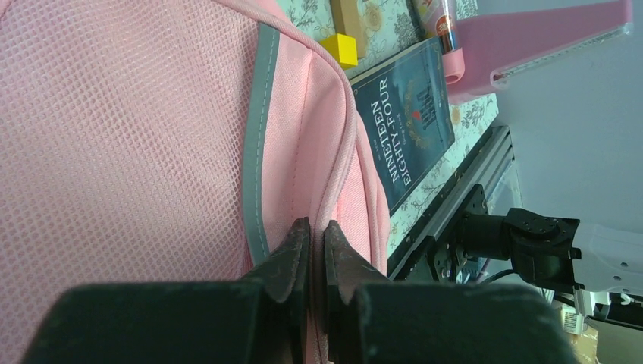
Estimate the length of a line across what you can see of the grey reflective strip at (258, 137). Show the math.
Real span ≈ 11.5 cm
Edges: (253, 261), (264, 24)
Span in the image = √((264 - 253)² + (261 - 24)²) = 237 px
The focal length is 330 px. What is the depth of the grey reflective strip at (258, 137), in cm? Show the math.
Depth = focal length · real span / span in the image = 330 · 11.5 / 237 = 16.0 cm
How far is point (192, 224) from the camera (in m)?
0.14
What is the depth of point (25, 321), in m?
0.10
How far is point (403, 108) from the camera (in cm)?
35.7
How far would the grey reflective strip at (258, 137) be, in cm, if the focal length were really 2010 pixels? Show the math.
Depth = focal length · real span / span in the image = 2010 · 11.5 / 237 = 97.5 cm
